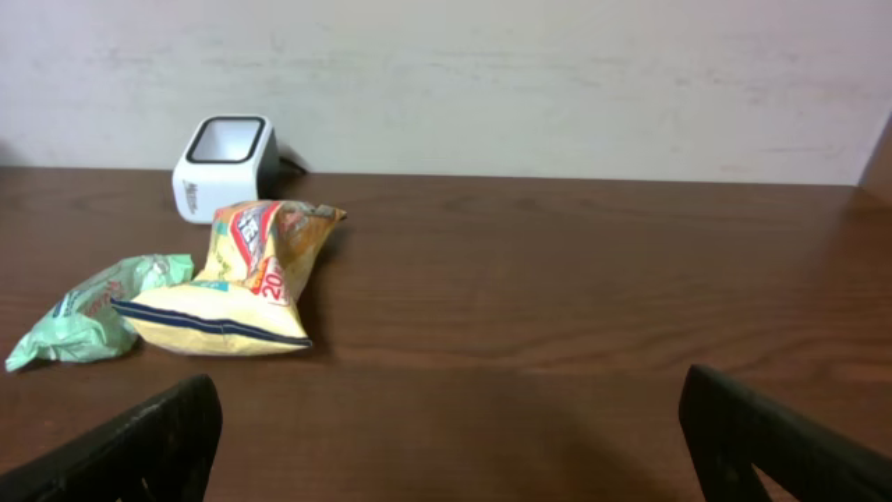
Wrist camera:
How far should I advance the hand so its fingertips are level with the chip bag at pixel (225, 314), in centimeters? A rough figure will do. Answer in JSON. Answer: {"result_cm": 17}
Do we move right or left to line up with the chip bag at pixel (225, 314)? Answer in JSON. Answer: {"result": "left"}
